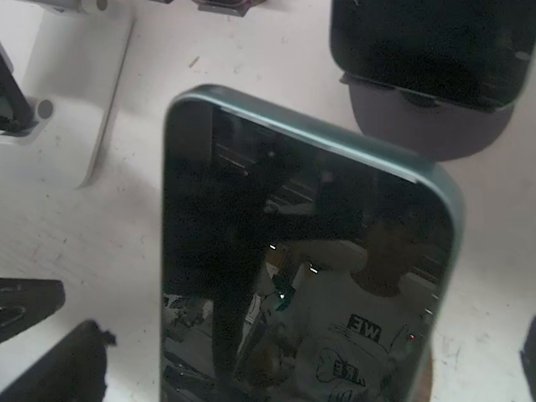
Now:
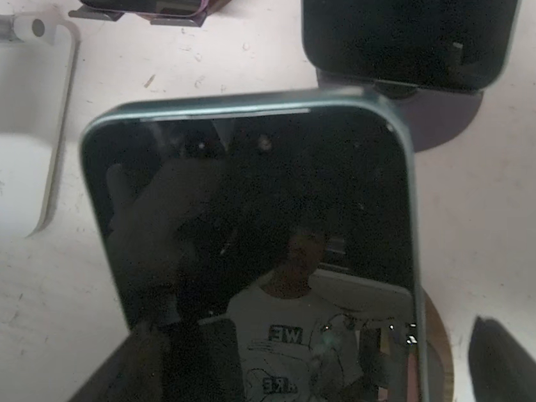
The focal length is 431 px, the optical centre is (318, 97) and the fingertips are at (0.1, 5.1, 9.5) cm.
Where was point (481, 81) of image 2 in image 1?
[498, 102]
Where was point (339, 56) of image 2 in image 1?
[365, 65]
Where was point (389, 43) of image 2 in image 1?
[414, 59]
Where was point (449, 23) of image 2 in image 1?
[474, 45]
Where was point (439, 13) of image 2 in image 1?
[463, 35]
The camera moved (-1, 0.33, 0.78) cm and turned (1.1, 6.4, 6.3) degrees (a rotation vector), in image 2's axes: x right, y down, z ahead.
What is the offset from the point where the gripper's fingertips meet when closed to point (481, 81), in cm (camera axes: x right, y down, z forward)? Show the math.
Match in image 1: (498, 102)
Lens distortion: small
Corrected for the turn = (498, 102) rotated by (-1.1, -6.4, -6.3) degrees = (444, 93)
Disparity in x = 444 − 481 = -37 px
Pixels from centre = 444 − 318 = 126 px
Depth = (focal length × move right − pixels from centre × move ahead) ÷ disparity = (431 × (-1) − 126 × 0.78) ÷ (-37) = (-431 − 98.28) ÷ (-37) = -529.28 ÷ (-37) = 14.3 cm
Right of the camera = (x − centre x) × depth ÷ focal length = (481 − 318) × 14.3 ÷ 431 = 5.4 cm
Down from the camera = (y − centre y) × depth ÷ focal length = (81 − 97) × 14.3 ÷ 431 = -0.5 cm
From the fingertips = (right, down, depth) − fingertips = (5.4, -0.5, 14.3) − (0.1, 5.1, 9.5) = (5.3, -5.6, 4.8) cm
Is that point where the fingertips would close? no
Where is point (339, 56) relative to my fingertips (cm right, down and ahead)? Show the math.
Match in image 1: (365, 65)
Lens distortion: small
Corrected for the turn = (365, 65) rotated by (-1.1, -6.4, -6.3) degrees = (313, 71)
Disparity in x = 313 − 339 = -26 px
Pixels from centre = 313 − 318 = -5 px
Depth = (focal length × move right − pixels from centre × move ahead) ÷ disparity = (431 × (-1) − (-5) × 0.78) ÷ (-26) = (-431 − (-3.9)) ÷ (-26) = -427.1 ÷ (-26) = 16.4 cm
Right of the camera = (x − centre x) × depth ÷ focal length = (339 − 318) × 16.4 ÷ 431 = 0.8 cm
Down from the camera = (y − centre y) × depth ÷ focal length = (56 − 97) × 16.4 ÷ 431 = -1.6 cm
From the fingertips = (right, down, depth) − fingertips = (0.8, -1.6, 16.4) − (0.1, 5.1, 9.5) = (0.7, -6.7, 6.9) cm
Is that point where the fingertips would close? no
